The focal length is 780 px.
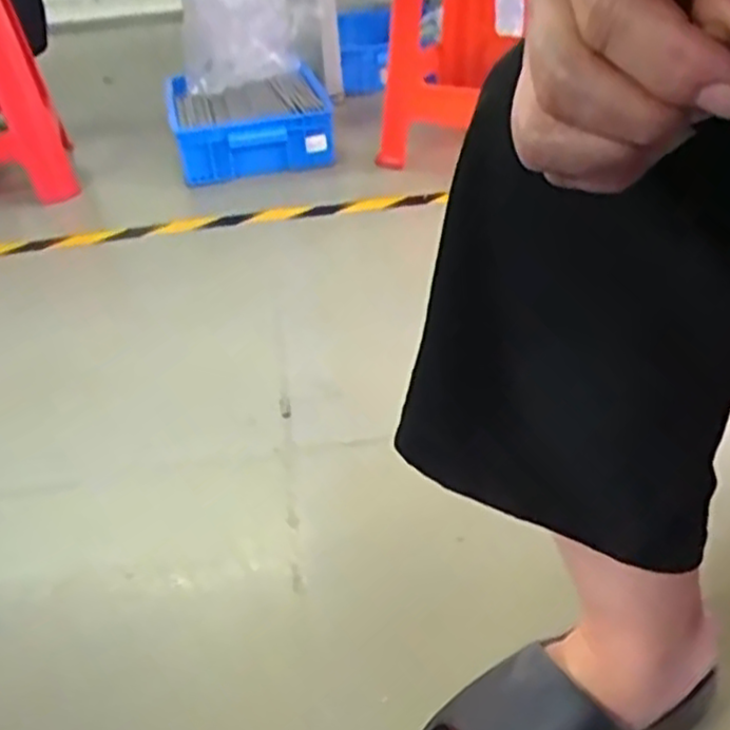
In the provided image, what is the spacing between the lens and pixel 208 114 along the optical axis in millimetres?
1386

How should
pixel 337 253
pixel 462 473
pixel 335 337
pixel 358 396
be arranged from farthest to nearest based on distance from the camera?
pixel 337 253, pixel 335 337, pixel 358 396, pixel 462 473

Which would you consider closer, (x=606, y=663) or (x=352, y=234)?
(x=606, y=663)

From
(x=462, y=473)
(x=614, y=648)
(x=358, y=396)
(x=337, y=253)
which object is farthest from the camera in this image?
(x=337, y=253)

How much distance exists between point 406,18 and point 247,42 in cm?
33.6

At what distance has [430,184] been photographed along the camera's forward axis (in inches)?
56.54

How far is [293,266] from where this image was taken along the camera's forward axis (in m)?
1.25

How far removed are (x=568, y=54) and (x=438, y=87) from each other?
4.276 ft

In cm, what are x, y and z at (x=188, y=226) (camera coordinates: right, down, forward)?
(-31.3, -24.6, 137.7)

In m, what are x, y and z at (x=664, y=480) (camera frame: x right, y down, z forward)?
(0.154, 0.060, 0.401)

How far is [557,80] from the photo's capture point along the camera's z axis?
0.730ft

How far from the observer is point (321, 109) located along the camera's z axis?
4.612ft

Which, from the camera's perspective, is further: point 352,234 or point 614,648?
point 352,234

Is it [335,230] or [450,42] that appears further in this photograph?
[450,42]

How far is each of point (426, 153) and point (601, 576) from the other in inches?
43.19

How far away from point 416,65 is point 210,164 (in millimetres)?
406

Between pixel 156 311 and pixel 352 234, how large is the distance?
41.8 centimetres

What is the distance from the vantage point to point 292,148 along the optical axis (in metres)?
1.38

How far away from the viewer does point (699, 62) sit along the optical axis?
0.651 ft

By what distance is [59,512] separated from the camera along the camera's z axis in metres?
0.90

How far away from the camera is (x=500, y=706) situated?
50.7cm

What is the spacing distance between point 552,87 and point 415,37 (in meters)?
1.19

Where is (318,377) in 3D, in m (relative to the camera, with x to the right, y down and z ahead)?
(-0.057, 0.015, 0.949)
